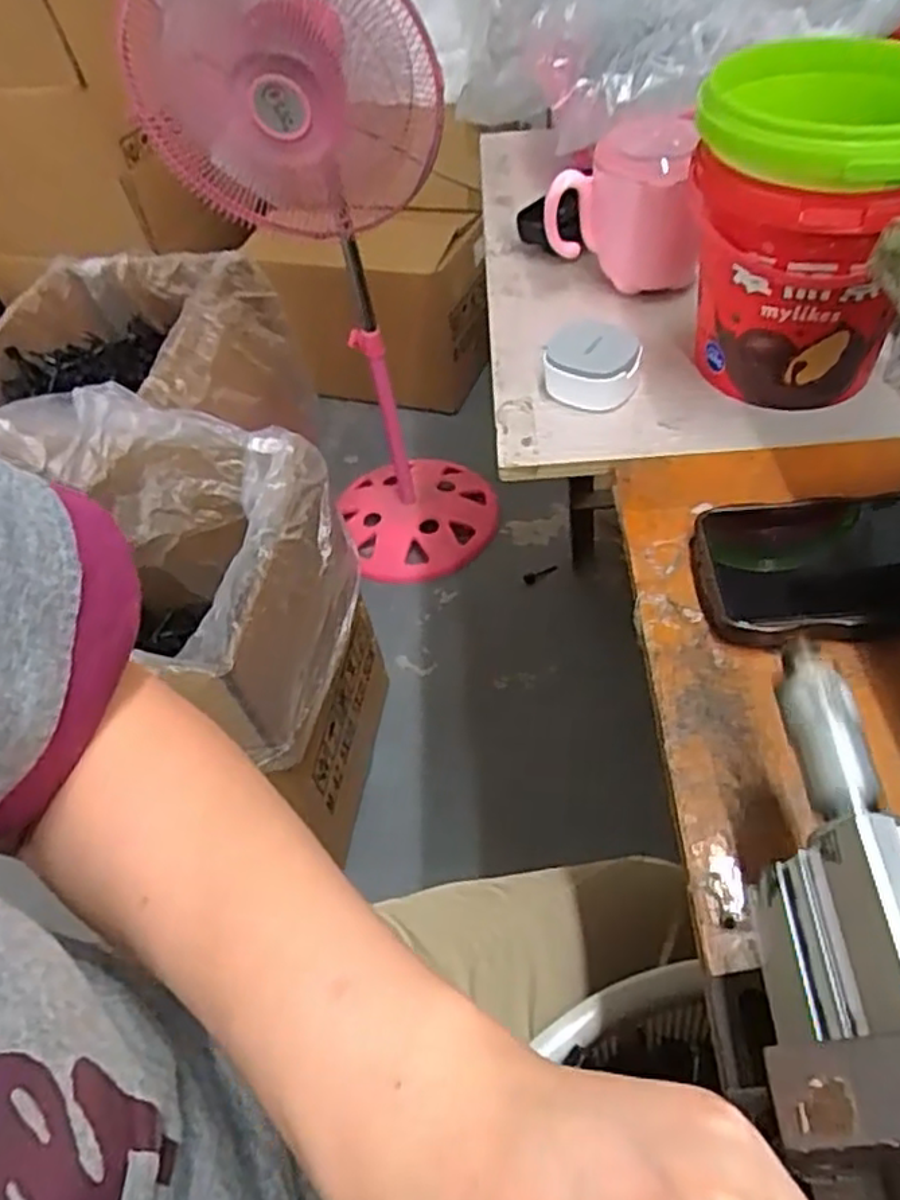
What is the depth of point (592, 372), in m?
0.476
